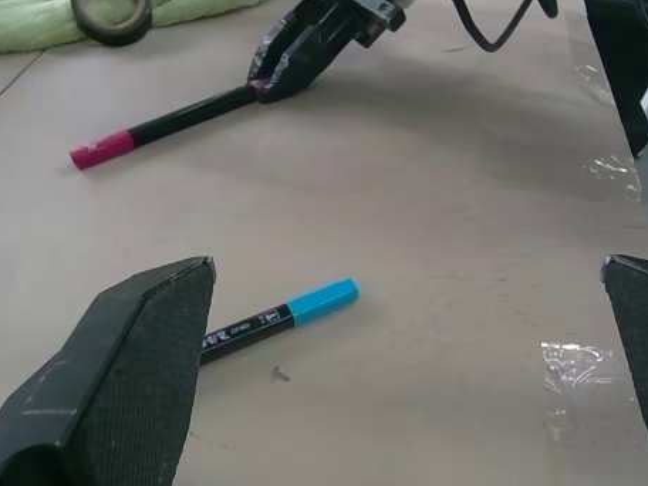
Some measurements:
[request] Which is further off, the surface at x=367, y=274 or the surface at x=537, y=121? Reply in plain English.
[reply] It's the surface at x=537, y=121.
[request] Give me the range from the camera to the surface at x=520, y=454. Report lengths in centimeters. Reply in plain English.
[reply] About 19.4 centimetres from the camera.
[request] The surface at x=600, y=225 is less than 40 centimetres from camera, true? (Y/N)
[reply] Y
